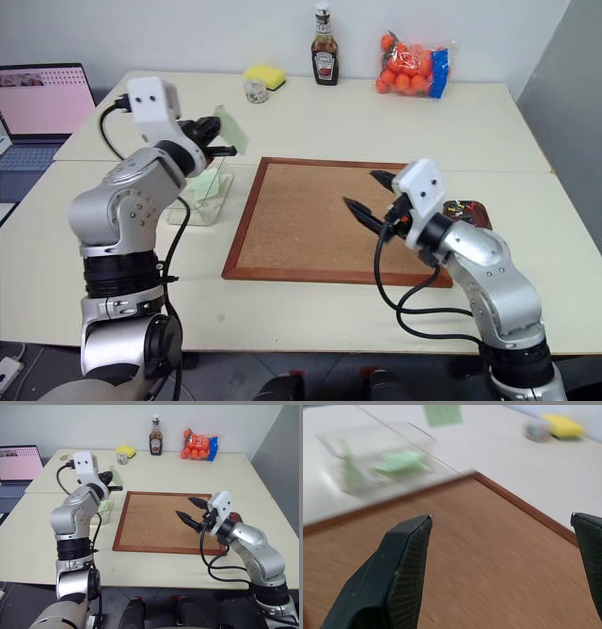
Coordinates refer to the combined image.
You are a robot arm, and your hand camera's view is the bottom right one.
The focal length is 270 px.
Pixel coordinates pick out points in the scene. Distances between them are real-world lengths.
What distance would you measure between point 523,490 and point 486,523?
0.128m

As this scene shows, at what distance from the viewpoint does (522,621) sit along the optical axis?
232 millimetres

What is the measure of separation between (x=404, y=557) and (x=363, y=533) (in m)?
0.256

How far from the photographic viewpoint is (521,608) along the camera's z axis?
0.794ft

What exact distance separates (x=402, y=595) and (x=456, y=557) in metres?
0.222

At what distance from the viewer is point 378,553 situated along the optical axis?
0.073 meters

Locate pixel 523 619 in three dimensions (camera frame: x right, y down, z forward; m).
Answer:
(0.062, 0.088, 0.234)

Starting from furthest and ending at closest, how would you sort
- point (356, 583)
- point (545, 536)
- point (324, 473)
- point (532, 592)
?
point (324, 473), point (545, 536), point (532, 592), point (356, 583)

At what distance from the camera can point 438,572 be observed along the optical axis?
27.0 cm

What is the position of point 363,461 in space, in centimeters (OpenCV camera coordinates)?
(-13.2, -8.4, 41.2)

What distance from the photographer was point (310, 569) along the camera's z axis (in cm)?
26.6

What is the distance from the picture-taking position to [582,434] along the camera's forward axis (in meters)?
0.685

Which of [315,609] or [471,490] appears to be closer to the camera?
[315,609]

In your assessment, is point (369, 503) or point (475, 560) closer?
point (475, 560)

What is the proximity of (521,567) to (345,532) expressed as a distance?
195 millimetres

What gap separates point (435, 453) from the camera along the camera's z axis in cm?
51.6

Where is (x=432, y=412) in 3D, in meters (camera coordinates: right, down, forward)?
(-0.024, -0.126, 0.321)

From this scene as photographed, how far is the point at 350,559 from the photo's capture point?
0.915ft

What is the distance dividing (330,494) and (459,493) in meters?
0.175

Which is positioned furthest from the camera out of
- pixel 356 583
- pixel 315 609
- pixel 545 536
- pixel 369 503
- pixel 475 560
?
pixel 369 503

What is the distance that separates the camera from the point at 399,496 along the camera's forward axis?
375mm

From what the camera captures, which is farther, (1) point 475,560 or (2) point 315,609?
(1) point 475,560

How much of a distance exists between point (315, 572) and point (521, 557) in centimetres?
20.3
